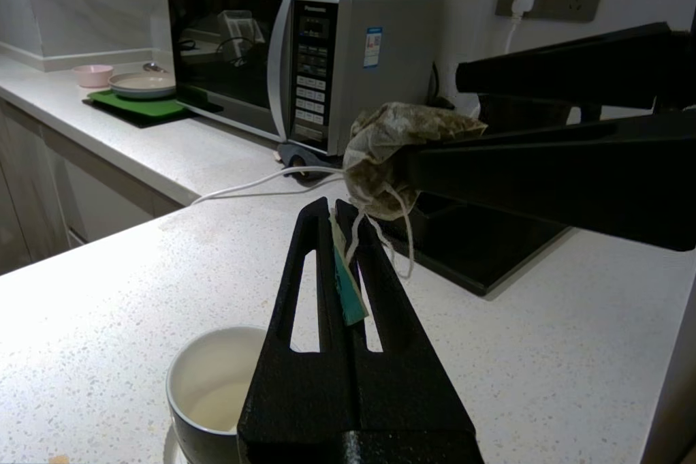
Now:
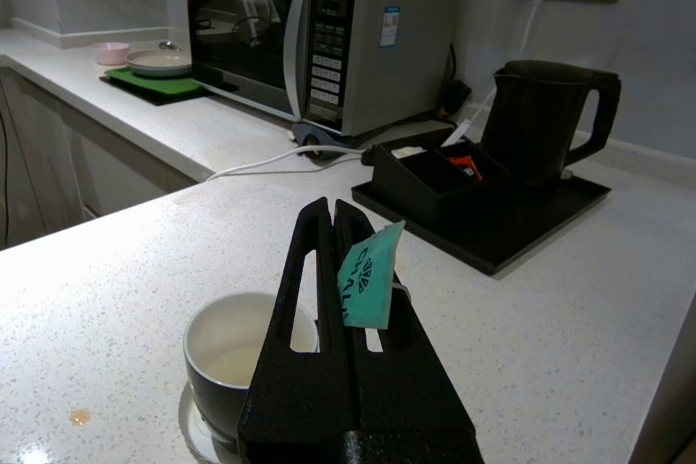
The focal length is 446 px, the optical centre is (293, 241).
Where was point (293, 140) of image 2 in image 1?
[279, 160]
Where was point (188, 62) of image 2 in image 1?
[172, 83]
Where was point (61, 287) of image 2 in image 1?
[40, 321]
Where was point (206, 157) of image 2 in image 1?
[191, 180]
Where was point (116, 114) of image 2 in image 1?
[99, 138]
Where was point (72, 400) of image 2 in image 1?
[50, 446]
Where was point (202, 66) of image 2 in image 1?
[186, 87]
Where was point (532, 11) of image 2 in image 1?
[511, 30]
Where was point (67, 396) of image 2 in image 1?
[45, 441]
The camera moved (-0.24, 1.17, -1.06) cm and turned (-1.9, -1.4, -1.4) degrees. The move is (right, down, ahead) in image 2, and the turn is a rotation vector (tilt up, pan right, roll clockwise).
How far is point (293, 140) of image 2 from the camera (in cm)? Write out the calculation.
In image 1: (279, 160)
Lens distortion: small
Without the rotation = (279, 160) rotated by (1.9, 1.4, 1.4) degrees = (292, 144)
Disparity in y = 144 - 140 = 4 px, too small to triangulate
Depth by eye: about 85.5 cm
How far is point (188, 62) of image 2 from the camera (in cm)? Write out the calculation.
In image 1: (172, 83)
Lens distortion: small
Without the rotation = (172, 83) rotated by (1.9, 1.4, 1.4) degrees = (186, 64)
Disparity in x = 186 - 188 = -2 px, too small to triangulate
Depth by eye: about 119.6 cm
